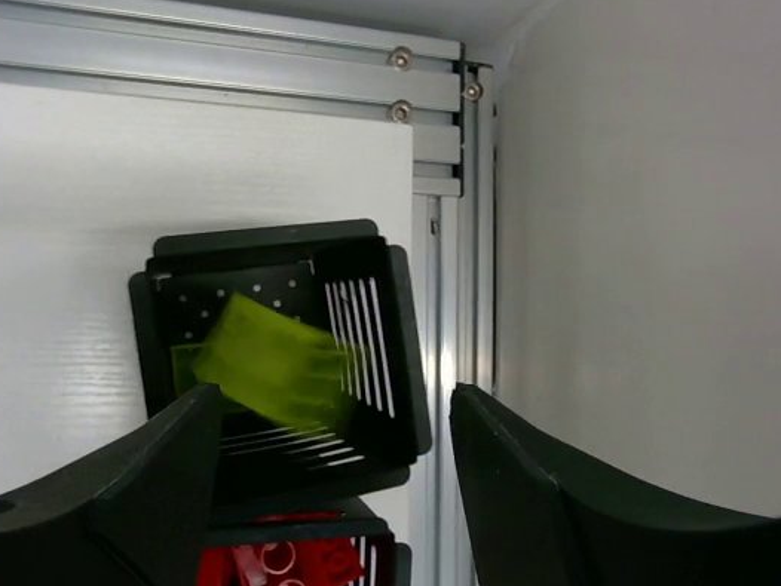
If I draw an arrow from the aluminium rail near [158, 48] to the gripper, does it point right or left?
right
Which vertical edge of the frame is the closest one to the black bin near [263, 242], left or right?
left
